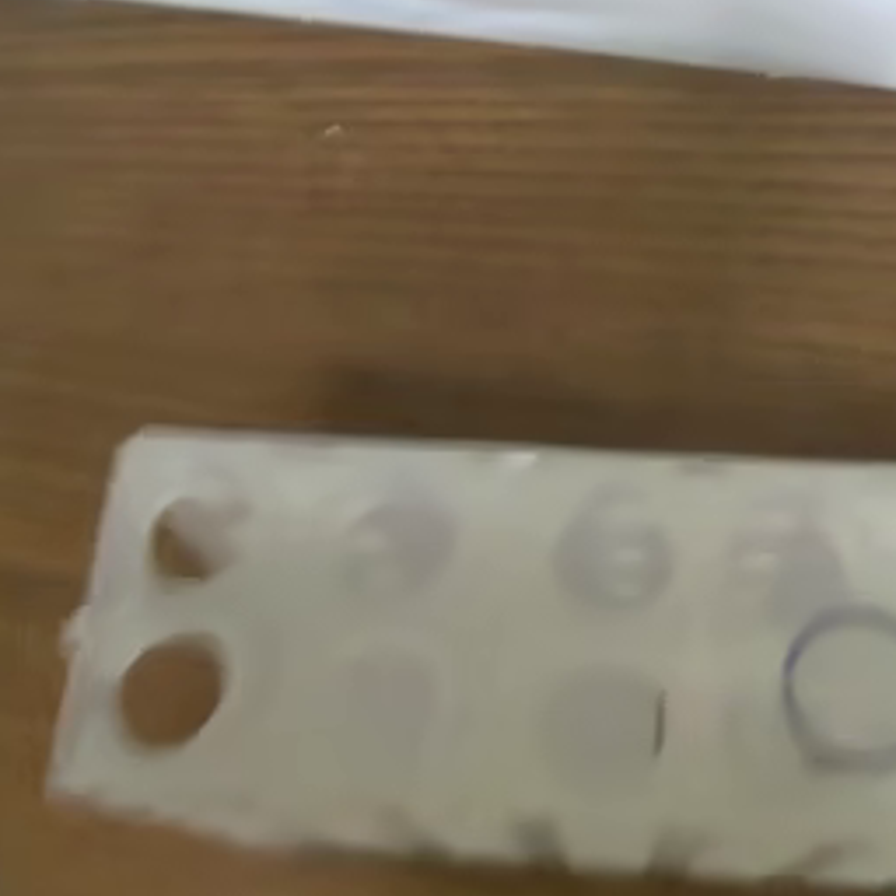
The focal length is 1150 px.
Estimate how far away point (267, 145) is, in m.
0.316
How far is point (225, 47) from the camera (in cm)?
33.0
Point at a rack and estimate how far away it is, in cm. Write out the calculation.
Pixel: (712, 708)
Endpoints: (739, 876), (761, 460)
Apparent size = sqrt((761 - 739)^2 + (876 - 460)^2) = 417 px
Physical size ≈ 6.0 cm
Depth = focal length * physical size / apparent size = 1150 * 6.0 / 417 = 16.5 cm
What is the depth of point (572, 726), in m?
0.164
